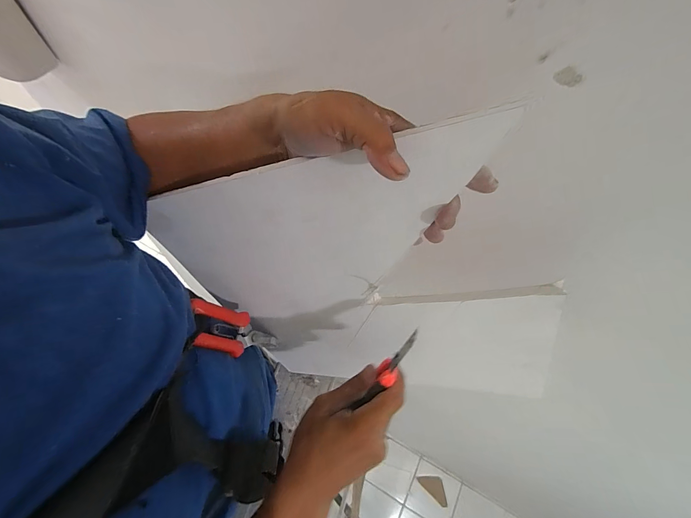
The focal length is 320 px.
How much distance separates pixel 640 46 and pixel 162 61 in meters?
0.542

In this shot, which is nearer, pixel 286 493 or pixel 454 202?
pixel 454 202

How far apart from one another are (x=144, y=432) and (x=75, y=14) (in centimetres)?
62.4

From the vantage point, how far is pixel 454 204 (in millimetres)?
239

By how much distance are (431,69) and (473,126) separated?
0.114 metres

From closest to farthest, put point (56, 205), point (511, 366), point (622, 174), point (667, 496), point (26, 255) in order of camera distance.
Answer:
1. point (26, 255)
2. point (56, 205)
3. point (622, 174)
4. point (511, 366)
5. point (667, 496)

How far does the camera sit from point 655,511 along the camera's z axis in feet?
5.343

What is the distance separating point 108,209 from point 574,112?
1.236ft

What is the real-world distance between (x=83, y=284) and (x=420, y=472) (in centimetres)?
231.0

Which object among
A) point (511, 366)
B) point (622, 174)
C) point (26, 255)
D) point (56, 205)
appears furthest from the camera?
point (511, 366)

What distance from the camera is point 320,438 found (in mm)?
304

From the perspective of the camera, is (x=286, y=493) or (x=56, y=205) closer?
(x=56, y=205)

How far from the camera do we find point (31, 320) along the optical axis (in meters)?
0.173

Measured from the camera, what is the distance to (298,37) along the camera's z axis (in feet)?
1.253

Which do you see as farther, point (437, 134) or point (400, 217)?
point (400, 217)

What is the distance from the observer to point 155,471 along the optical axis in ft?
0.741

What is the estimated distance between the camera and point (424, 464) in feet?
6.623

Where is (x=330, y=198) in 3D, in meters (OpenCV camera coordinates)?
(-0.012, -0.050, 0.262)

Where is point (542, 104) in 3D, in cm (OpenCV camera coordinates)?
(16.0, -12.5, 26.0)

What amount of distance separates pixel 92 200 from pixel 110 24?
0.413m

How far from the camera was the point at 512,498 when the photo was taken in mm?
1879

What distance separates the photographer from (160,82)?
1.604 feet

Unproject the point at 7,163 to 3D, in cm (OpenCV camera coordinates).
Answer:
(-19.5, -5.5, 18.5)
